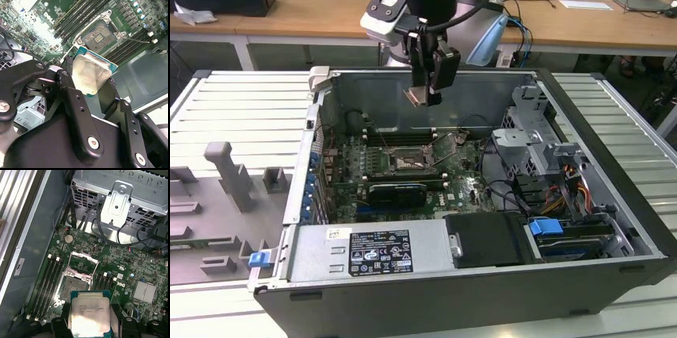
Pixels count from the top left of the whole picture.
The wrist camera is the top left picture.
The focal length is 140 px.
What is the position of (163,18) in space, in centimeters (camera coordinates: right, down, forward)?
(16.0, -13.4, 28.3)

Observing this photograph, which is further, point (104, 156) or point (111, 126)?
point (111, 126)

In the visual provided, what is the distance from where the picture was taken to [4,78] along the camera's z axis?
0.074m

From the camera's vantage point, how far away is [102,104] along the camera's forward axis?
0.462 ft

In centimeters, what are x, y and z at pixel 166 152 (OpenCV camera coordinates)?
(5.1, 4.2, 8.6)

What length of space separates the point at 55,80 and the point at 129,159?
7.3 centimetres

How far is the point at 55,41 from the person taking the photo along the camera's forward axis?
30.6 centimetres

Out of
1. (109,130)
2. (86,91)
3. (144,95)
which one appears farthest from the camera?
(144,95)

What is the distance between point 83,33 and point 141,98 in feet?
0.571

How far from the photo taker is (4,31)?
28.7 cm

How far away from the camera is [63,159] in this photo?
56 millimetres

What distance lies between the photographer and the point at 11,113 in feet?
0.195

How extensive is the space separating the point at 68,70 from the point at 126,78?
21.0 cm

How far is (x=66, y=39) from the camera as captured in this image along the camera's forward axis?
0.985ft

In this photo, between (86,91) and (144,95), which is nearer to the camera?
(86,91)

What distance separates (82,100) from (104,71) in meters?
0.064

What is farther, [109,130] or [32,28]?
[32,28]

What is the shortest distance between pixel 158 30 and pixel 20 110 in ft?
1.160

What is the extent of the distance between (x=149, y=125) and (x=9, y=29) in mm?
316

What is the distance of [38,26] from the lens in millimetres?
287

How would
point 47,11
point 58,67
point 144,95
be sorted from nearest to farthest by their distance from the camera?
1. point 58,67
2. point 144,95
3. point 47,11

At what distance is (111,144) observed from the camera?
0.250ft

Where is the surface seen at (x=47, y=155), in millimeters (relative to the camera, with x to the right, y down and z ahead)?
(-15, 28, 54)
